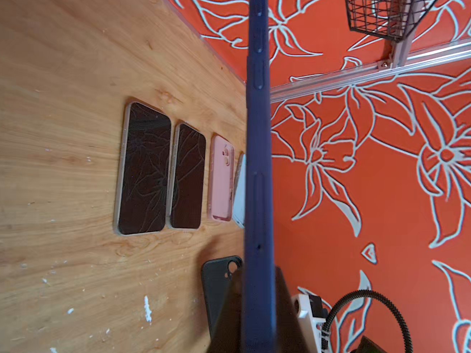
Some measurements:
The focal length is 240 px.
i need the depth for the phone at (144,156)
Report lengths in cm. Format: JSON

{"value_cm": 30.3}

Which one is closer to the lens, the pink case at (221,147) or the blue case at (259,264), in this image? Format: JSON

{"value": "blue case"}

